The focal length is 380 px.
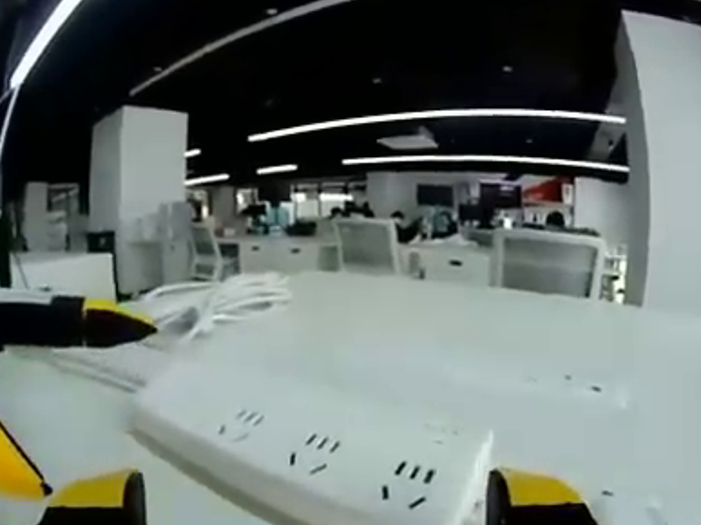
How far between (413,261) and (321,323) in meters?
2.013

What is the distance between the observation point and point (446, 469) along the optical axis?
0.146 meters

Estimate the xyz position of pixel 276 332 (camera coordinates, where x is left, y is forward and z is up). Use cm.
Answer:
(9.2, 46.3, -8.6)

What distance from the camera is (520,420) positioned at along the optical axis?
0.809 feet

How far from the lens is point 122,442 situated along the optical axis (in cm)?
19.2

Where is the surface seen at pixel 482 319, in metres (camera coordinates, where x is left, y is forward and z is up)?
(-0.203, 0.557, -0.083)

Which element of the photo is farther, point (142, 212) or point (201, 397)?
point (142, 212)

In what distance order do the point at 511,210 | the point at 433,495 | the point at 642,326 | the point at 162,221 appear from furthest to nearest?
the point at 511,210 → the point at 162,221 → the point at 642,326 → the point at 433,495

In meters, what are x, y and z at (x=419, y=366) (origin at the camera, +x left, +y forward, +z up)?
(-0.068, 0.358, -0.100)

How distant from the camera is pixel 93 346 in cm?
19.0

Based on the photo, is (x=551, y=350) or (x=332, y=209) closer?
(x=551, y=350)

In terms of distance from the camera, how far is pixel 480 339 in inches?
17.89

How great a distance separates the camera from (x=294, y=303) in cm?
62.6

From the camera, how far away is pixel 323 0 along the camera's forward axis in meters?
2.450

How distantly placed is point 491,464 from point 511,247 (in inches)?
52.14

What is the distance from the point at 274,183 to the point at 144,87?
2.218 meters

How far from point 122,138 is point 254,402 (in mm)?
4672

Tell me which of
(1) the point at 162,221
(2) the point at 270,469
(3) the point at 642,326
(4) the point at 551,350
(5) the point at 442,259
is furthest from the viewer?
(1) the point at 162,221

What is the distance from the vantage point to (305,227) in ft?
13.385

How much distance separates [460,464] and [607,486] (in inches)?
4.33

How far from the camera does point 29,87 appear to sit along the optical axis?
9.466 ft

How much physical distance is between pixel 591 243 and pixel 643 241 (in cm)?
133.6
